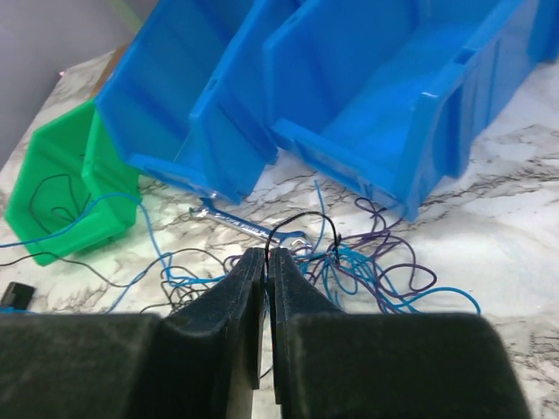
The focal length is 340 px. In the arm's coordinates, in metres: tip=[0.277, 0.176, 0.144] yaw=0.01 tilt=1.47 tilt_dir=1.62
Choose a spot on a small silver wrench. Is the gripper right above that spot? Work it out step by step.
Small silver wrench: at (293, 240)
Spot straight below the gripper: (345, 330)
Offset right in the image ~ -0.035 m
Offset up in the image ~ 0.079 m
Image right, in the arm's axes = (cos(yaw), sin(yaw)) = (cos(0.01), sin(0.01)) = (1.000, 0.010)
Image up, in the arm's axes = (-sin(yaw), cos(yaw)) = (-0.010, 1.000)
Move = offset right * image right + offset up * image up = -0.035 * (1.000, 0.010) + 0.079 * (-0.010, 1.000) = (-0.036, 0.079) m
Target = tip + move = (0.277, 0.176) + (-0.036, 0.079) = (0.241, 0.255) m
Length of the move = sqrt((-0.036)**2 + 0.079**2) = 0.087 m
Lined up (within 0.02 m)? 0.087 >= 0.02, so no
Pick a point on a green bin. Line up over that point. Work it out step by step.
Green bin: at (72, 166)
Spot straight below the gripper: (345, 330)
Offset right in the image ~ -0.345 m
Offset up in the image ~ 0.248 m
Image right, in the arm's axes = (cos(yaw), sin(yaw)) = (cos(0.01), sin(0.01)) = (1.000, 0.010)
Image up, in the arm's axes = (-sin(yaw), cos(yaw)) = (-0.010, 1.000)
Move = offset right * image right + offset up * image up = -0.345 * (1.000, 0.010) + 0.248 * (-0.010, 1.000) = (-0.347, 0.245) m
Target = tip + move = (0.277, 0.176) + (-0.347, 0.245) = (-0.070, 0.421) m
Length of the move = sqrt((-0.347)**2 + 0.245**2) = 0.425 m
Lined up to begin with (within 0.02 m)? 0.425 >= 0.02, so no
